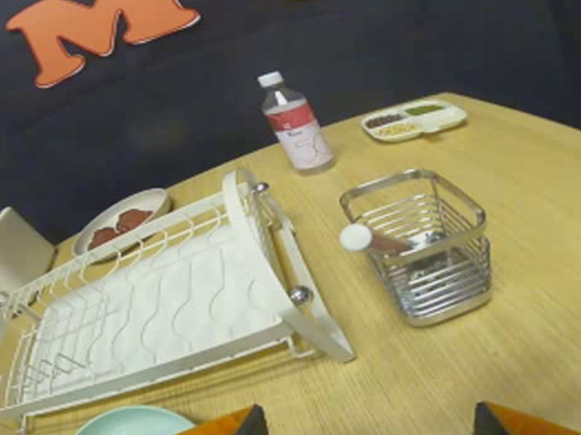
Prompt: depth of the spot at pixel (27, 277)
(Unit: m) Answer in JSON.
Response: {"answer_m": 0.616}

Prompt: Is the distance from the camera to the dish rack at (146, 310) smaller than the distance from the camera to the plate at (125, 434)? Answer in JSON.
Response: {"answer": false}

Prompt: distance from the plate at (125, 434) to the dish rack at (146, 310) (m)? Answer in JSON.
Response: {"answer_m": 0.181}

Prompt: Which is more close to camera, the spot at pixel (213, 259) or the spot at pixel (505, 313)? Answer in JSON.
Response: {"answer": "spot at pixel (505, 313)"}

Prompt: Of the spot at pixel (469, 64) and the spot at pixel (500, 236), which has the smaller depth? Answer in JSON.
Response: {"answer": "spot at pixel (500, 236)"}

